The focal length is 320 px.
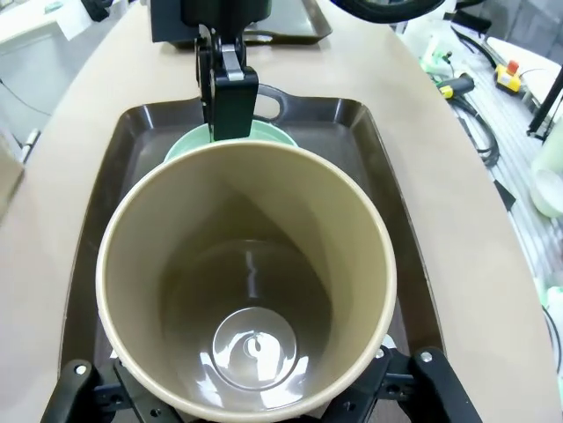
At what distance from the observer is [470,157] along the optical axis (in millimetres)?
354

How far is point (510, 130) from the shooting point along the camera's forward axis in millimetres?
632

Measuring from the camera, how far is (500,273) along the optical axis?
0.873ft

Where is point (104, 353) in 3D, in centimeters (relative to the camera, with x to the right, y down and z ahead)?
(-13.6, 10.7, 21.3)

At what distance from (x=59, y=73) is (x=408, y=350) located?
200.0 cm

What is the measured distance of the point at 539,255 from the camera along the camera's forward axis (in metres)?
0.44

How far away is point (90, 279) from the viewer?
23.3 cm

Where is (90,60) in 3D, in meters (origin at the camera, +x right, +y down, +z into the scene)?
(-0.333, -0.284, 0.459)

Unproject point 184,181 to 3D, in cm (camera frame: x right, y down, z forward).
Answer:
(-3.4, -1.4, 11.6)

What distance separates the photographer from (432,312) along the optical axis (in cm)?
21.7

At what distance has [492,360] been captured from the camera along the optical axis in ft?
0.72

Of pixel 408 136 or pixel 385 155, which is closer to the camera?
pixel 385 155

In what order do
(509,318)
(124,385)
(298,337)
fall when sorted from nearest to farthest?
(124,385) → (298,337) → (509,318)

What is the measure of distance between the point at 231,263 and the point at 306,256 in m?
0.04

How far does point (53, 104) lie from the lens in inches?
59.86

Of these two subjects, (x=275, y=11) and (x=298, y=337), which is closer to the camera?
(x=298, y=337)

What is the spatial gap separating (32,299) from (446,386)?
12.61 inches

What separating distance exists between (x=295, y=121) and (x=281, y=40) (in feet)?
0.66

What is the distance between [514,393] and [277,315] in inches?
9.64

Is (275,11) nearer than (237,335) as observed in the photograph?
No

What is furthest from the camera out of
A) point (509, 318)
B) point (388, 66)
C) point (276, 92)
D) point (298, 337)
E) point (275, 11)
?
point (275, 11)

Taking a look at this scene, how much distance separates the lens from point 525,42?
216.7cm
